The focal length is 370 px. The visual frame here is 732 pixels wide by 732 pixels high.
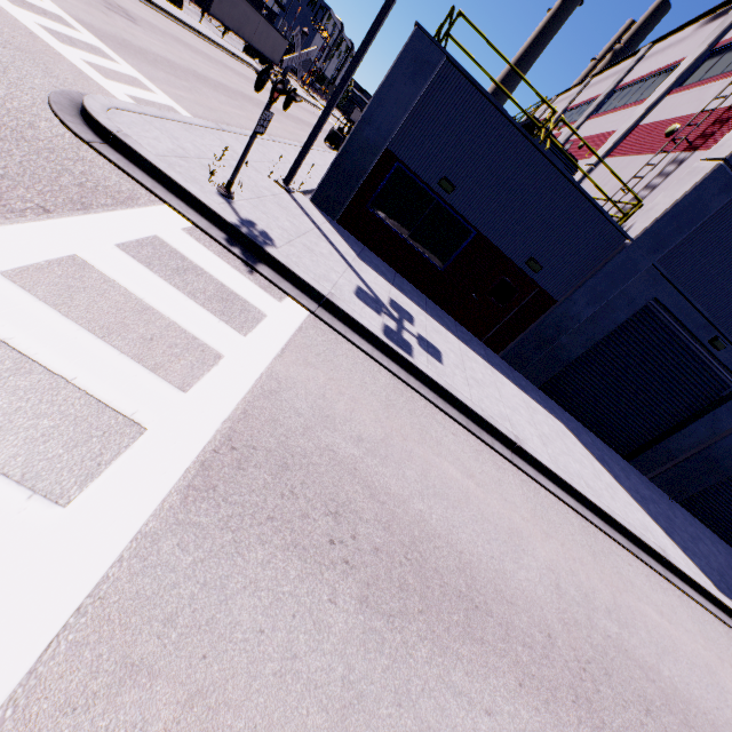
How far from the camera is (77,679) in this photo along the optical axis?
1.91 m

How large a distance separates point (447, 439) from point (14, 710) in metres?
5.66

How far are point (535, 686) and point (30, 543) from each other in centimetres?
471

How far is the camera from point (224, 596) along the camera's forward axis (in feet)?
8.54

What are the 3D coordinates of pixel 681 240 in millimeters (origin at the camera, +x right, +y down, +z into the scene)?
(8952, -3558, 10398)

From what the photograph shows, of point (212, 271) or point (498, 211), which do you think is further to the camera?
point (498, 211)

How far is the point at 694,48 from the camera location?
15.4 meters

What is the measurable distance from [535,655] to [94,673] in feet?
14.2

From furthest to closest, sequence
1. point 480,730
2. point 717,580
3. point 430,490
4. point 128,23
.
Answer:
point 128,23 → point 717,580 → point 430,490 → point 480,730

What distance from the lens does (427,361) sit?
7730 mm

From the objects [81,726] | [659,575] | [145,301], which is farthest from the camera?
[659,575]

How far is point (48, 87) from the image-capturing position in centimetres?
620

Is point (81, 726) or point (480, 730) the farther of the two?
point (480, 730)

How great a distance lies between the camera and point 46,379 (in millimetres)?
2867

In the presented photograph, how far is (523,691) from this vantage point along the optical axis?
368cm

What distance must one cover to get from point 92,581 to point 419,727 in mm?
2609

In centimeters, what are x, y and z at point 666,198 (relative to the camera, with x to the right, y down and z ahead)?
(840, -469, 1023)

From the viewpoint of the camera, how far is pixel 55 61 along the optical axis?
7.12 m

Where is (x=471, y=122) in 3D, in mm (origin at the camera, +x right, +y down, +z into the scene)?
(2821, -6480, 9758)

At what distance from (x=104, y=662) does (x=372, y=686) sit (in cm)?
188

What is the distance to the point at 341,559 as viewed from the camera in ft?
11.2

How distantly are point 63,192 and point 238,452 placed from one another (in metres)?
4.05

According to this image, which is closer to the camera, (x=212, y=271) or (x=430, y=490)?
(x=430, y=490)
